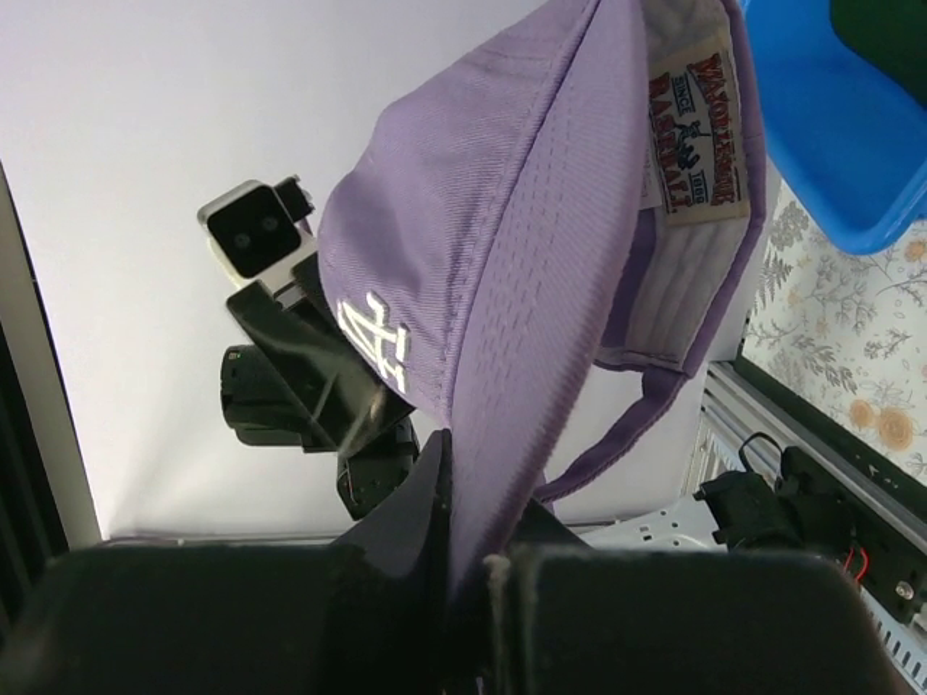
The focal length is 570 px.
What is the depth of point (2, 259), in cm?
205.1
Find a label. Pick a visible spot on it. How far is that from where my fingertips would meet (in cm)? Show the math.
Where the fingertips would meet: pixel (465, 424), depth ~ 14.9 cm
Label: pixel (693, 86), depth ~ 13.8 cm
Ahead = object depth - fingertip depth = 13.8 - 14.9 = -1.1 cm
Right of the fingertips ~ 5.6 cm
Down from the fingertips ~ -8.5 cm
Total distance = sqrt(ahead**2 + right**2 + down**2) = sqrt((-1.1)**2 + 5.6**2 + (-8.5)**2) = 10.2 cm
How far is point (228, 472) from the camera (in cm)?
86.1
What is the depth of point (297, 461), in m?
0.863
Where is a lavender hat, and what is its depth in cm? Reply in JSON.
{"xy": [548, 213], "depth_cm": 9.5}
